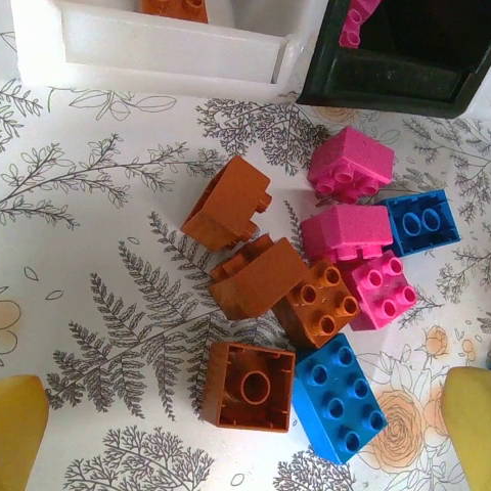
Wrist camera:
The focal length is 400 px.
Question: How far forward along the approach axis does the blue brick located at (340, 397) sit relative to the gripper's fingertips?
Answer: Roughly 6.0 cm

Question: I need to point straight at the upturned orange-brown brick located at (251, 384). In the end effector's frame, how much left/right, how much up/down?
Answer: 0.4 cm right, 5.1 cm down

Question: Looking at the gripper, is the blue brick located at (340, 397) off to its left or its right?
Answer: Right

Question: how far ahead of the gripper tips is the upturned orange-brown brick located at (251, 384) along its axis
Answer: Roughly 5.4 cm

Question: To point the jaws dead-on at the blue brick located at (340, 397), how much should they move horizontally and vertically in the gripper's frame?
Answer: 4.4 cm right, 6.6 cm down

